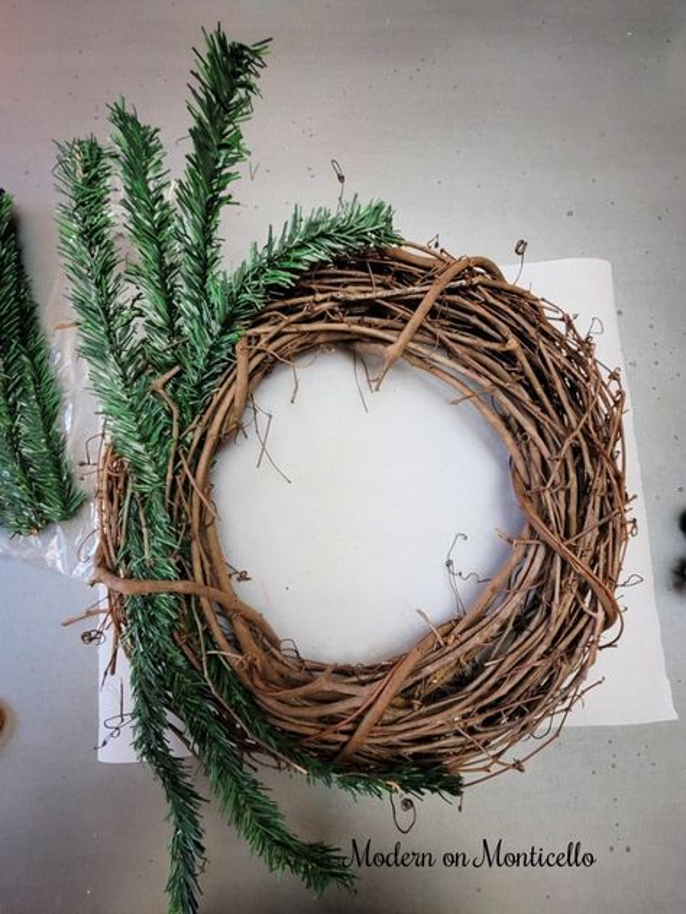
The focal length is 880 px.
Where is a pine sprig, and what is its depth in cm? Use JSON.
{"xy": [212, 172], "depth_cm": 63.3}
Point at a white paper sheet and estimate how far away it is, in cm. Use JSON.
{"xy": [403, 515], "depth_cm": 80.9}
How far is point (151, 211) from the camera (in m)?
0.661
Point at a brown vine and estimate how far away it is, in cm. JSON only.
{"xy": [523, 598], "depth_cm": 74.3}
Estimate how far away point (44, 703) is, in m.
0.850
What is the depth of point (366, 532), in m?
0.809
